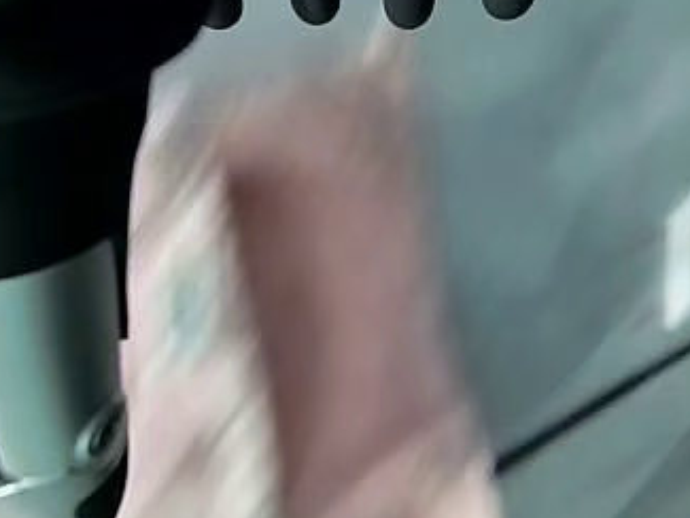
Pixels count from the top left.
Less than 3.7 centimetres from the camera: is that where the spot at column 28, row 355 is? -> No
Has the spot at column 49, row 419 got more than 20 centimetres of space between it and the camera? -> No
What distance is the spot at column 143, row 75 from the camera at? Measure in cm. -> 6.4 centimetres
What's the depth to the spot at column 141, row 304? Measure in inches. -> 9.9 inches
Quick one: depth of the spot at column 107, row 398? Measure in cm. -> 8.3 centimetres
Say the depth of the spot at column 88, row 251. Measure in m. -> 0.071 metres
